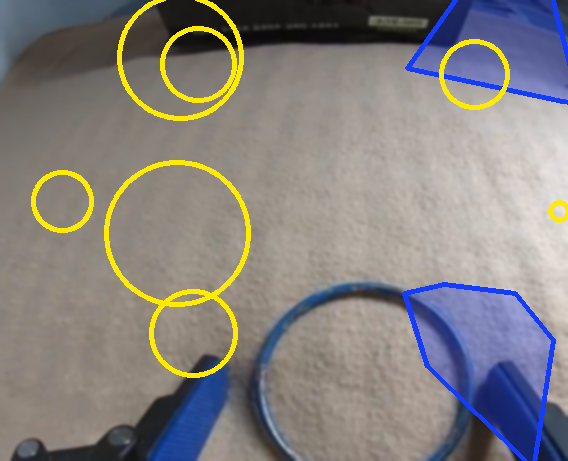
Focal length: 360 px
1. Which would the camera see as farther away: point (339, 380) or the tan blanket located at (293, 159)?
the tan blanket located at (293, 159)
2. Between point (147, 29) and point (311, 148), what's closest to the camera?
point (311, 148)
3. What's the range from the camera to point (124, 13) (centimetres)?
44.3 cm
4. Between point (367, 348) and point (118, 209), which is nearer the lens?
point (367, 348)
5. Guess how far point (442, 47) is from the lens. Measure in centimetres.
24.5 cm
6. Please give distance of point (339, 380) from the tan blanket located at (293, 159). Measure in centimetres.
10.2 cm
